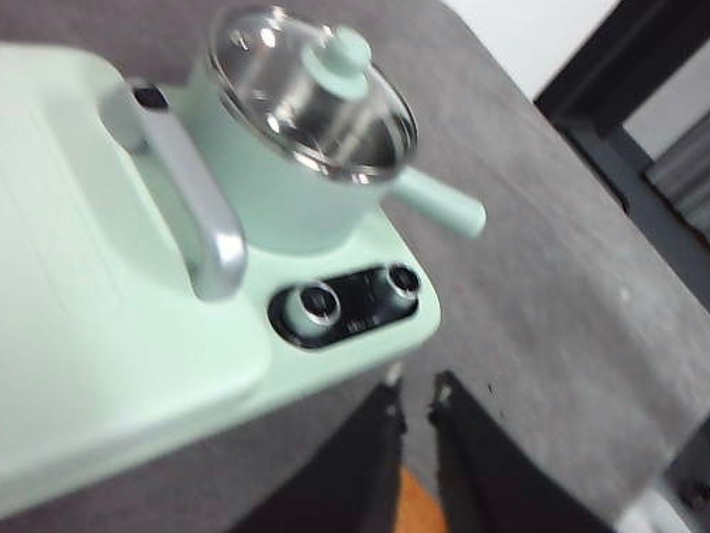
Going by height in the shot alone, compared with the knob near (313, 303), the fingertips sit lower.
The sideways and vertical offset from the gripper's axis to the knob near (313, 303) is 6.8 cm left and 10.9 cm down.
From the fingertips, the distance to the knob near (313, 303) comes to 29.2 cm.
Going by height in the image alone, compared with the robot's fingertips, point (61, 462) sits lower.
